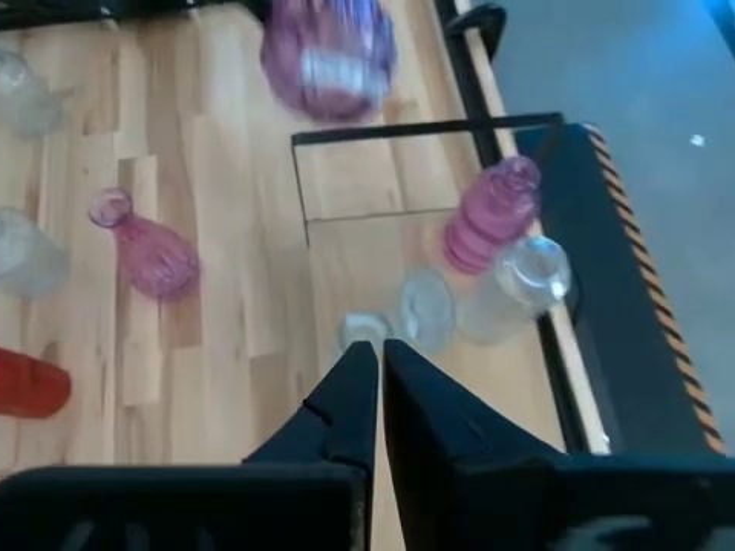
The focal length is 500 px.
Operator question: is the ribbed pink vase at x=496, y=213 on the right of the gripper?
Yes
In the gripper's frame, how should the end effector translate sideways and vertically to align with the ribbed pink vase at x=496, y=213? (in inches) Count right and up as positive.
[4.5, -1.3]
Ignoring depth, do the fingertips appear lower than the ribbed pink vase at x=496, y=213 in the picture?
Yes
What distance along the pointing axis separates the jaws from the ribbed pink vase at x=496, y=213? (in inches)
10.8
